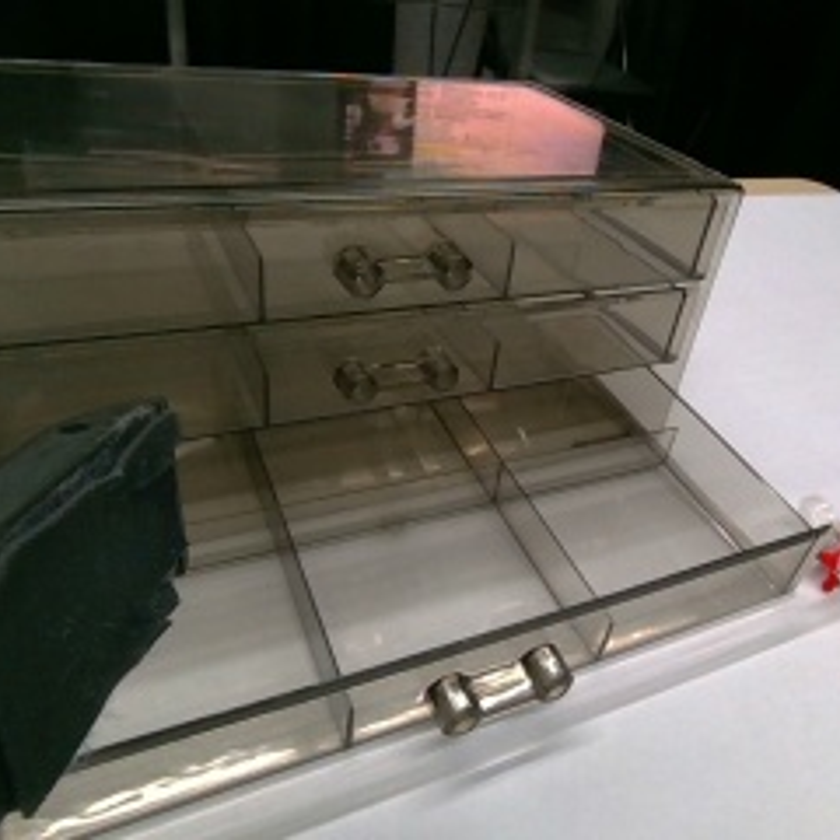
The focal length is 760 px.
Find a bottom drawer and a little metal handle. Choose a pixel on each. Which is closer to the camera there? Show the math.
Bottom drawer: pixel (453, 547), depth ≈ 23.9 cm
Little metal handle: pixel (470, 698), depth ≈ 17.7 cm
Depths: 17.7 < 23.9
Answer: little metal handle
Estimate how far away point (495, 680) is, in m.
0.185
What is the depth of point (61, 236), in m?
0.164
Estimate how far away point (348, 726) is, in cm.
17.5
